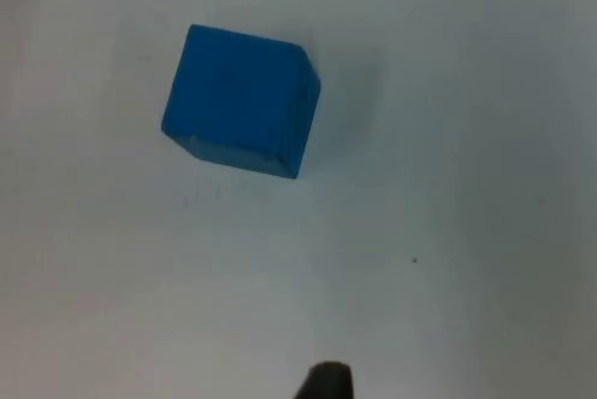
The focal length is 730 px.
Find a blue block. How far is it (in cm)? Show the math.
Location: (244, 92)
Edge pixels: (173, 82), (312, 119)
Span in the image = sqrt((312 - 173)**2 + (119 - 82)**2) = 144 px
True span ~ 6.6 cm
Depth = focal length * true span / span in the image = 730 * 6.6 / 144 = 33.5 cm
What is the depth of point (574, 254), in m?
0.335
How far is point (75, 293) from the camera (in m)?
0.350
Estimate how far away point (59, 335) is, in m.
0.347
